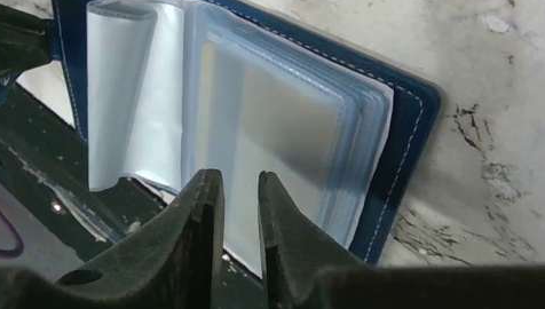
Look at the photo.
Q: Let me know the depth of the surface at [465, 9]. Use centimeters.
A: 11.6 centimeters
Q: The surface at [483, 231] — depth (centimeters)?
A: 14.4 centimeters
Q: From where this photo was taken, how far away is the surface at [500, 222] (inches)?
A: 5.5 inches
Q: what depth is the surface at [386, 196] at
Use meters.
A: 0.152 meters
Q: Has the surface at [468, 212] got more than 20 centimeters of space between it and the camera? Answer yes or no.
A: No
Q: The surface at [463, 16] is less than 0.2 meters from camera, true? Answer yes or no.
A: Yes
